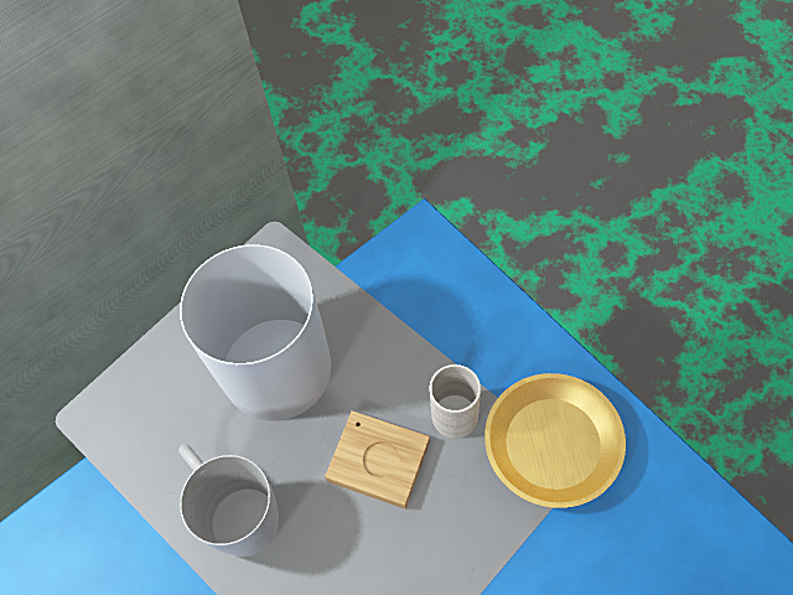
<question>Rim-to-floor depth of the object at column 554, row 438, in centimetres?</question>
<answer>1.4 cm</answer>
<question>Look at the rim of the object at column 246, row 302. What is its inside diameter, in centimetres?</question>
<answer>10.4 cm</answer>
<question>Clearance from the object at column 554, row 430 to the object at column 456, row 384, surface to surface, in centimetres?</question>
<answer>0.9 cm</answer>
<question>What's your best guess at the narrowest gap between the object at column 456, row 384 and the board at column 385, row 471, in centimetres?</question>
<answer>1.1 cm</answer>
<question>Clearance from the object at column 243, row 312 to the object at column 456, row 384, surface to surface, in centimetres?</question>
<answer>9.7 cm</answer>
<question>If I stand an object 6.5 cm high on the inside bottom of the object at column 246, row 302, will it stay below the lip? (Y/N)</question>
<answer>Y</answer>
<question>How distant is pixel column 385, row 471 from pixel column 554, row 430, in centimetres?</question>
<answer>15.2 cm</answer>
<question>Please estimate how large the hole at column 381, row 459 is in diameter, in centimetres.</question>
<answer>3.2 cm</answer>
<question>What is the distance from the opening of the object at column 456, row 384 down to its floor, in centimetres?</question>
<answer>6.7 cm</answer>
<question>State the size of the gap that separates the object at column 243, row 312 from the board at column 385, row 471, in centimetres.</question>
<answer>3.5 cm</answer>
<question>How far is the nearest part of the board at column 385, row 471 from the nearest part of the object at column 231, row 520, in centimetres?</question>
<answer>4.6 cm</answer>
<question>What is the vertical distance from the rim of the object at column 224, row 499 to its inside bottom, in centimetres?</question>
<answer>7.6 cm</answer>
